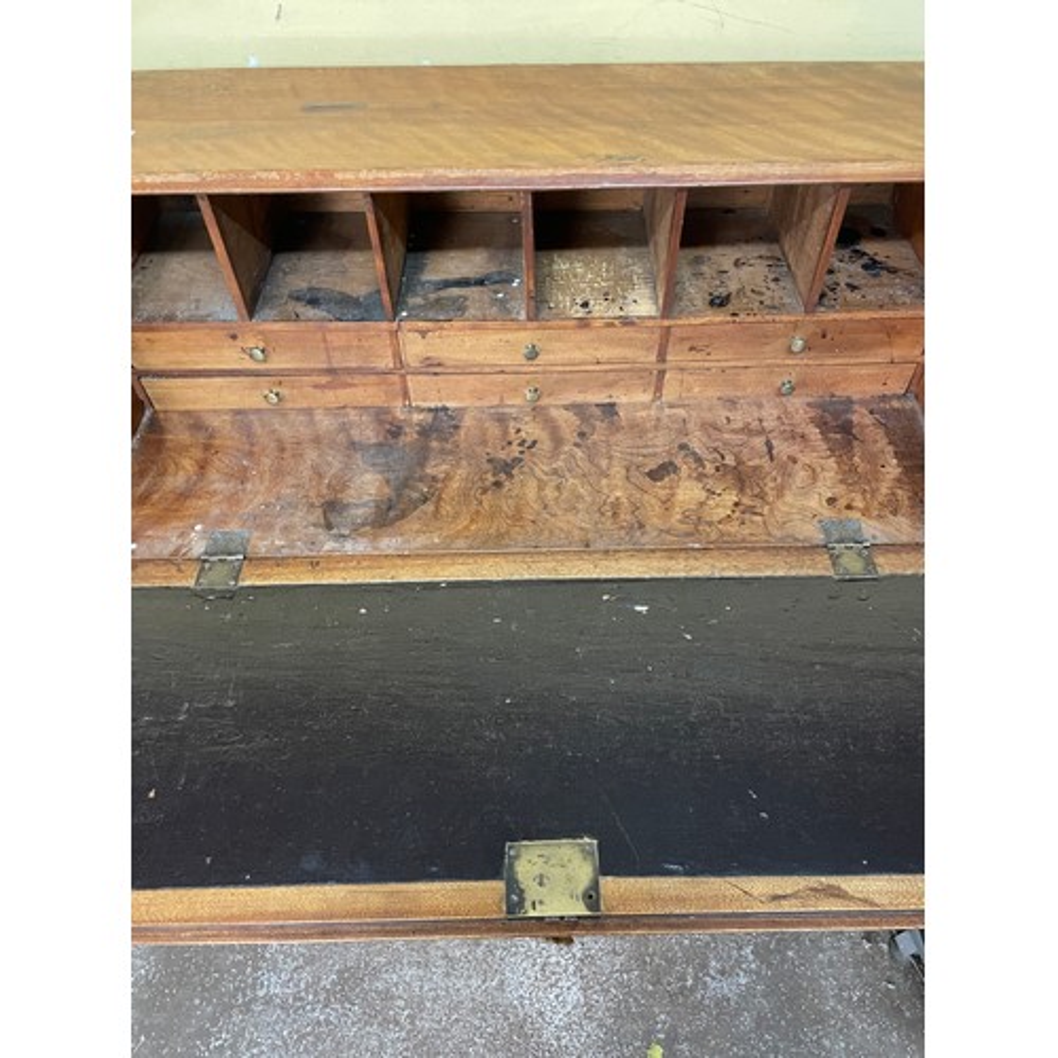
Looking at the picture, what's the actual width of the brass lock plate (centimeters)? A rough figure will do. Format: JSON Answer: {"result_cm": 8}
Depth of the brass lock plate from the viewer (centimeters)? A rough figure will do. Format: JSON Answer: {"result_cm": 121}
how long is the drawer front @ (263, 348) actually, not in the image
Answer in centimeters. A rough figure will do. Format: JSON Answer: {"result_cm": 27}
